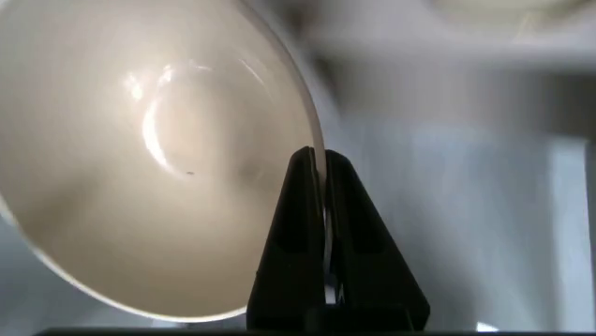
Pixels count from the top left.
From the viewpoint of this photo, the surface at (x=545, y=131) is 19.8 inches away.
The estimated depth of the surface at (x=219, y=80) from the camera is 6.5 inches.
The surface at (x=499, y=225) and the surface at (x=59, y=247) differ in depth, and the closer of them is the surface at (x=59, y=247).
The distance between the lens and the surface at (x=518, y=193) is 23.7 inches.
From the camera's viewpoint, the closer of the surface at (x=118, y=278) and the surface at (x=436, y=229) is the surface at (x=118, y=278).
